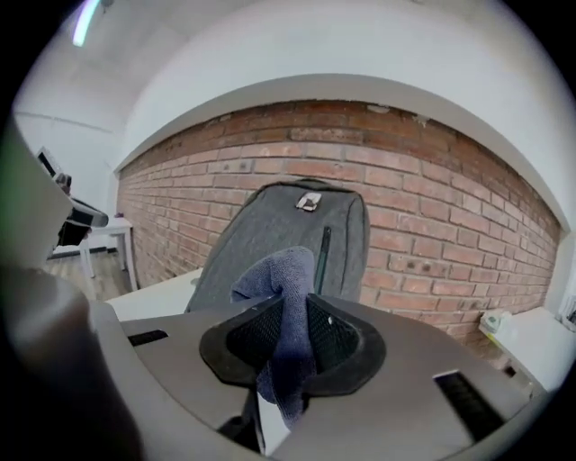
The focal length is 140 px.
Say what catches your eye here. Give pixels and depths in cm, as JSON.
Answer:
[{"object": "cloth", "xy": [285, 279], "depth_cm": 10.3}]

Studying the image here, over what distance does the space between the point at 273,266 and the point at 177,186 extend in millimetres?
805

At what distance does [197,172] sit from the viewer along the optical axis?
52.7 cm

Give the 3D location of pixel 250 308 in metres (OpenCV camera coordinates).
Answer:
(-0.028, 0.051, 0.079)

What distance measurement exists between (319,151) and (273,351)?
452mm

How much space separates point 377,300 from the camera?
35.0 cm

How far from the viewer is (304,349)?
3.57 inches

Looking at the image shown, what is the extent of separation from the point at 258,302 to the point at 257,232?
156 mm

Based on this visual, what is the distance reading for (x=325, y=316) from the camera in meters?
0.08

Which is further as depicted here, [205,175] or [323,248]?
[205,175]

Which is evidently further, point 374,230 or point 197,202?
point 197,202

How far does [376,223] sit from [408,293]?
0.797 feet

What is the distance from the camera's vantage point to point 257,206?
291 mm

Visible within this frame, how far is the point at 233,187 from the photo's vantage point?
47.0 cm

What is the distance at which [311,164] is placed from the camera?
387 mm

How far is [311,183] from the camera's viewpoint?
1.106 feet

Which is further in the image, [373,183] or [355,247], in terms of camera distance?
[373,183]

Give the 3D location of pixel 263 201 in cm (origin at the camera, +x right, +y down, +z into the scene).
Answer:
(-7.0, -6.4, 30.2)
